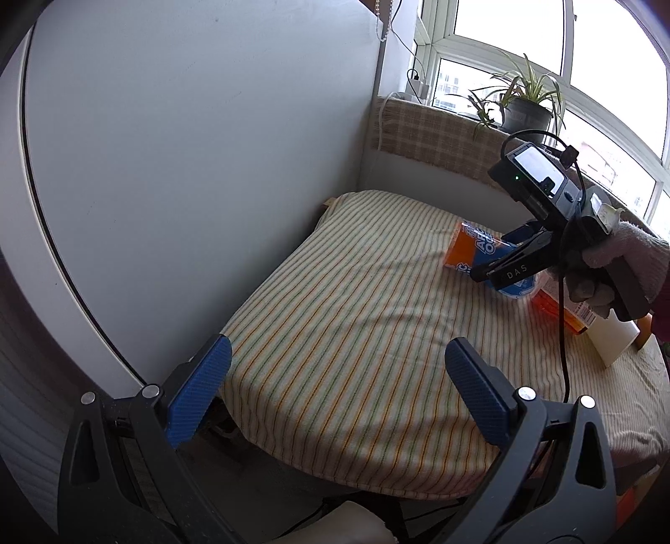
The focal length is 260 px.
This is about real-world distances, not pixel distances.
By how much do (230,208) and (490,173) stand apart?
26.5 centimetres

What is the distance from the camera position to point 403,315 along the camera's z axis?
0.764 feet

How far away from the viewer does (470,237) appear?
269 mm

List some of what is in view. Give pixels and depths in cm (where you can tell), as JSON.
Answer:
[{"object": "grey wall", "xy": [189, 168], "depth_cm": 19.2}, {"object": "potted plant", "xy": [526, 113], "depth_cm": 41.9}, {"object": "white cup", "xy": [614, 339]}]

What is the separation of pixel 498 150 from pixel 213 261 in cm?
57.3

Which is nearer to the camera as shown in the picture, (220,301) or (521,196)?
(521,196)

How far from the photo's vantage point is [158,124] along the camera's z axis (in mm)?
143

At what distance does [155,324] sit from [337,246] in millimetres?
230

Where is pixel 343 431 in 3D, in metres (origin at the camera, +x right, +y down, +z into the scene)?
(0.005, 0.112, 0.147)

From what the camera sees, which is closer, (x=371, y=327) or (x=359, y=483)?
(x=359, y=483)

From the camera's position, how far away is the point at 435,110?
45.8cm

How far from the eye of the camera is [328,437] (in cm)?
14.5

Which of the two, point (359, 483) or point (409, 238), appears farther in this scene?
point (409, 238)

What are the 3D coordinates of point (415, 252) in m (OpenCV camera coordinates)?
(0.106, -0.016, 0.331)

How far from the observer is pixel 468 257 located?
272 mm

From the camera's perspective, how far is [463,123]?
1.457ft

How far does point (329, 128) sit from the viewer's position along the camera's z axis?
15.54 inches

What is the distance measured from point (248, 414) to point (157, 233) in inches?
6.72
